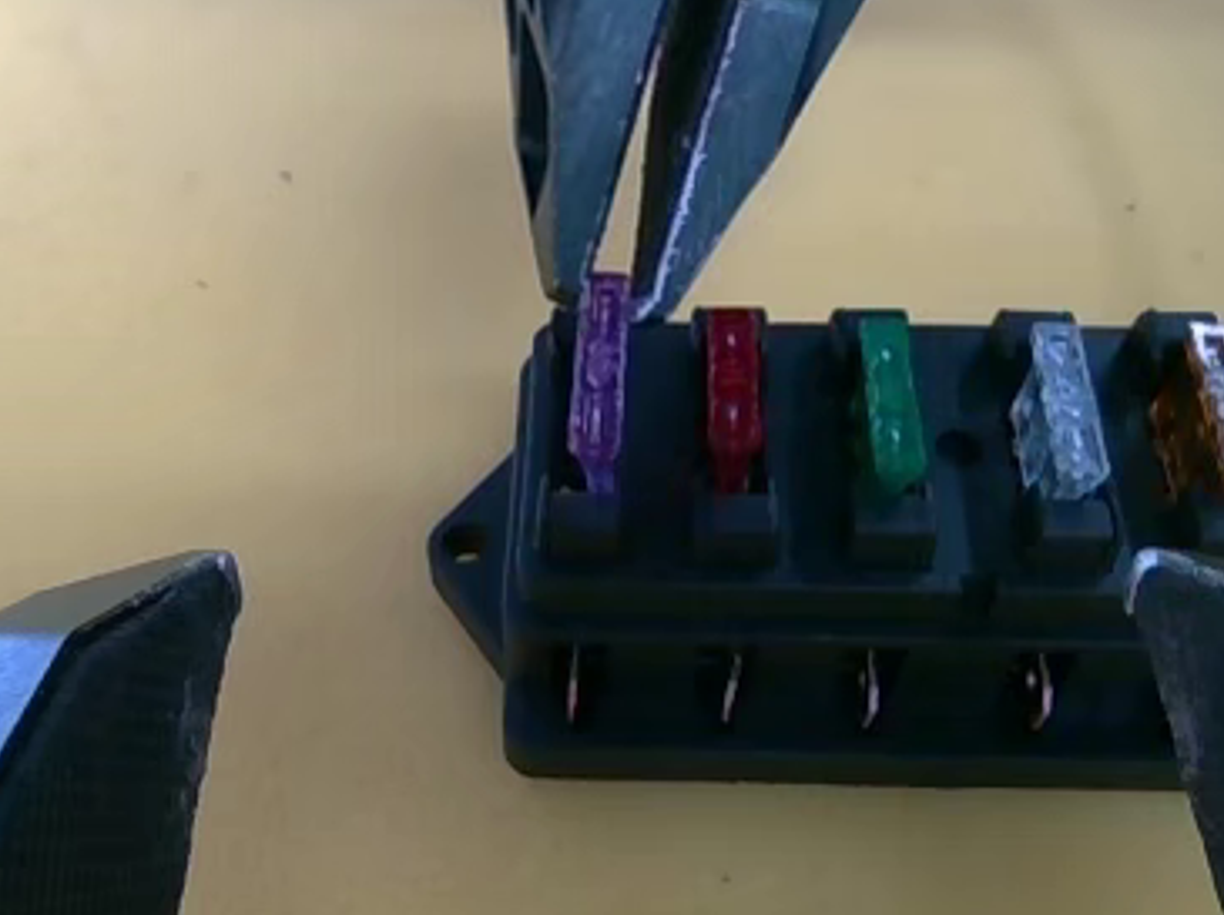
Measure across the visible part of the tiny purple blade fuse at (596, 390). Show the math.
Physical size ≈ 2.2 cm
Edges: (591, 490), (604, 273)
Size in pixels = sqrt((604 - 591)^2 + (490 - 273)^2) = 217 px
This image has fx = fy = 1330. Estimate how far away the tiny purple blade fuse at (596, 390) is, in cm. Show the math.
Depth = focal length * physical size / size in pixels = 1330 * 2.2 / 217 = 13.5 cm
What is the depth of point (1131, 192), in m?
0.200
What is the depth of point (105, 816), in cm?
7.6
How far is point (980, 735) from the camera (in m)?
0.141
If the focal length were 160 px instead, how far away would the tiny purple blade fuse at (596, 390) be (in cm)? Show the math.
Depth = focal length * physical size / size in pixels = 160 * 2.2 / 217 = 1.6 cm
